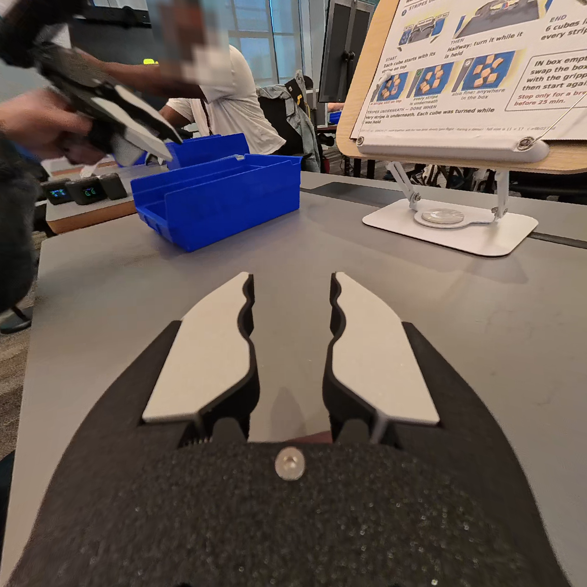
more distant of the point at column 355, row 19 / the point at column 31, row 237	the point at column 355, row 19
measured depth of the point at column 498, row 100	254 mm
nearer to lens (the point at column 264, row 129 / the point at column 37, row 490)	the point at column 37, row 490
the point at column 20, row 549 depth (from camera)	138 mm
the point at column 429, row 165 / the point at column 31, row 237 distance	2268 mm
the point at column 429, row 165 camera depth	1880 mm
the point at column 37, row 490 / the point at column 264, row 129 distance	1488 mm
